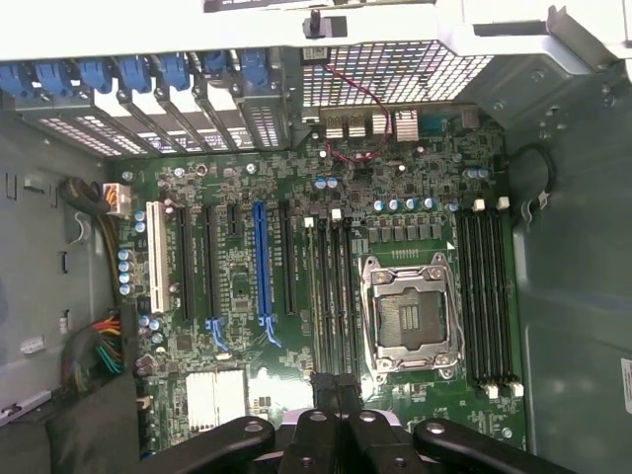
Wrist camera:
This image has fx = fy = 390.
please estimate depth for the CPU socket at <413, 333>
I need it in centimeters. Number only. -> 31
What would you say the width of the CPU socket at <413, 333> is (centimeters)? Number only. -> 7
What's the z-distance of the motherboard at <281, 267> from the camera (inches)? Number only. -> 12
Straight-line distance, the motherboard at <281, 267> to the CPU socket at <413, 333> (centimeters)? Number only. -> 12
